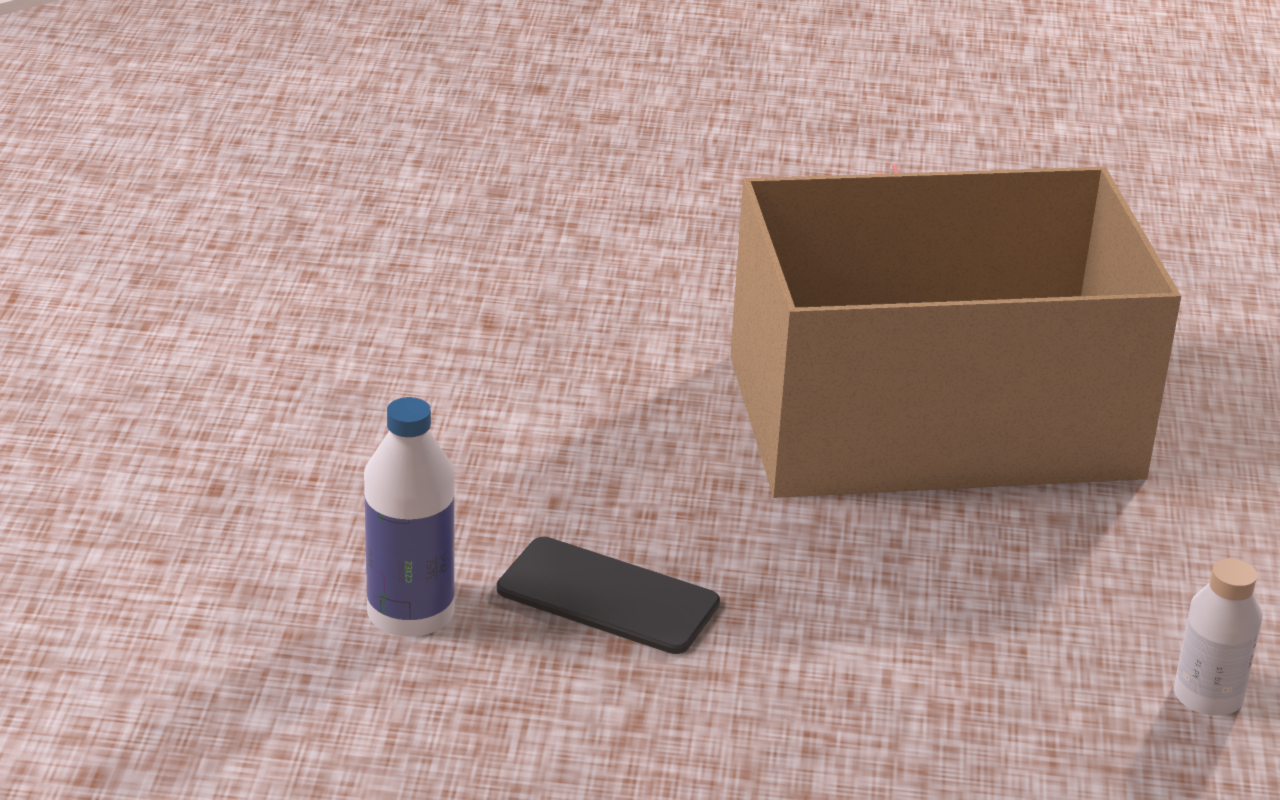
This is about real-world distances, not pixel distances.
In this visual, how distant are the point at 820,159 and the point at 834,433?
1.781 feet

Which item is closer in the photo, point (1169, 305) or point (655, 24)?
point (1169, 305)

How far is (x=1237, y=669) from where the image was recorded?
178.7 cm

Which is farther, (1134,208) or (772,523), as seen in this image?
(1134,208)

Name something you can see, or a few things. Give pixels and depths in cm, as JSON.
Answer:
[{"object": "bottle", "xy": [409, 525], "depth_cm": 178.8}]

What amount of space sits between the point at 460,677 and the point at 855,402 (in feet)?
1.240

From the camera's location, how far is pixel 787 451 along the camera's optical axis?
197.6 centimetres

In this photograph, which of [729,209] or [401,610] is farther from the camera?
[729,209]

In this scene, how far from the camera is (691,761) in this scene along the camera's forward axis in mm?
1746

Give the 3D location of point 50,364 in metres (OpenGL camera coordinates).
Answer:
(-0.481, 0.029, -2.111)

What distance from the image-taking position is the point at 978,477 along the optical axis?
2016mm

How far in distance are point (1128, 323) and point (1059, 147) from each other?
0.571 m

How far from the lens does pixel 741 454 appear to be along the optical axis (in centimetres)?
204.6

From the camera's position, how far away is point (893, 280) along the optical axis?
2.137m

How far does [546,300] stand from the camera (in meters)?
2.224

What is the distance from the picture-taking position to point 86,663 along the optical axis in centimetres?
180.4

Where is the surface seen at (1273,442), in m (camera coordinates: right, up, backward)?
(0.512, -0.034, -2.091)

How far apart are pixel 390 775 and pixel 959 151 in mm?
1015
